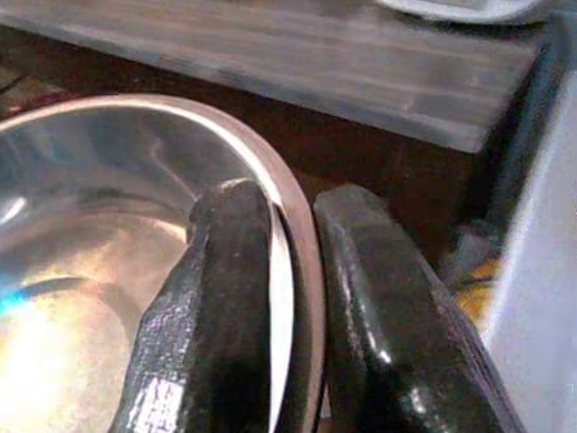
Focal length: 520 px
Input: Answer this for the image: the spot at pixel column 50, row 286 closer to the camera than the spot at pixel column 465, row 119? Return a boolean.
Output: True
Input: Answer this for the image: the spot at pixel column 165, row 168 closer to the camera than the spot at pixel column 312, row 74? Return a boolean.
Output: True
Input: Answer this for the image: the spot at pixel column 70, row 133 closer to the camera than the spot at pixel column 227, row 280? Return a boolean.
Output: False
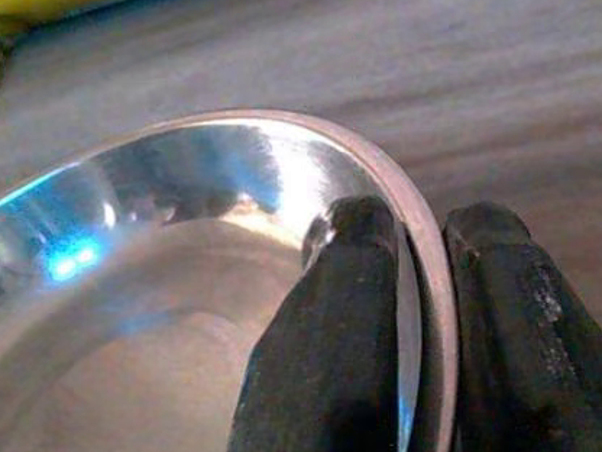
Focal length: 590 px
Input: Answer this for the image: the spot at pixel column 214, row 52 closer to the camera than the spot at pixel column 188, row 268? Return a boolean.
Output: False
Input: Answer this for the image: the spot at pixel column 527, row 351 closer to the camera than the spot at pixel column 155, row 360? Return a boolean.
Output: True
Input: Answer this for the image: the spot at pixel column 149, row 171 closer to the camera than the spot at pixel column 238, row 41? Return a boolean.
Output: True
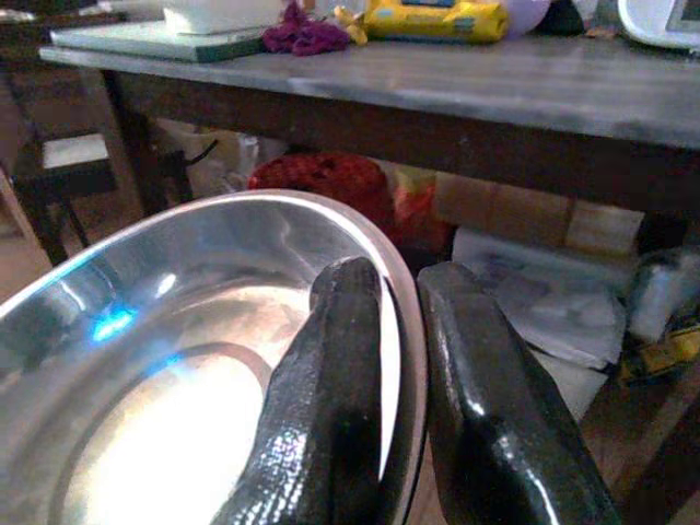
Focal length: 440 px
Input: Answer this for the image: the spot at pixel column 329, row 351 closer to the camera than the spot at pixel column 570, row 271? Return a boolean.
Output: True
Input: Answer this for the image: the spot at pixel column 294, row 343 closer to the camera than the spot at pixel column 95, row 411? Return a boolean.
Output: True
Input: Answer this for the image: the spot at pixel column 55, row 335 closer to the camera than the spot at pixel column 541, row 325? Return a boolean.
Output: True
